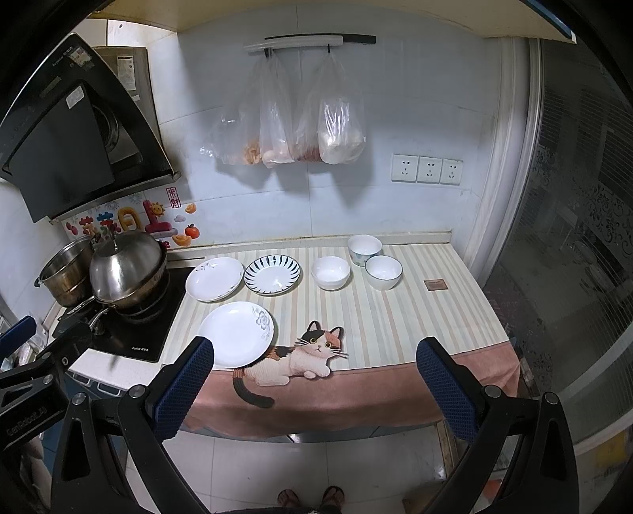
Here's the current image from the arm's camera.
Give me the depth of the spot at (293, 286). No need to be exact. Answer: 31 in.
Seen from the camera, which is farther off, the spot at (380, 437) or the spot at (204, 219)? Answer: The spot at (380, 437).
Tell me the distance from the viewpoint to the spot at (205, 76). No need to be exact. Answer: 19 in.
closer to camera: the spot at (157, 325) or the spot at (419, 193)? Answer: The spot at (157, 325).
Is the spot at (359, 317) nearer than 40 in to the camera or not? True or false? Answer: True.
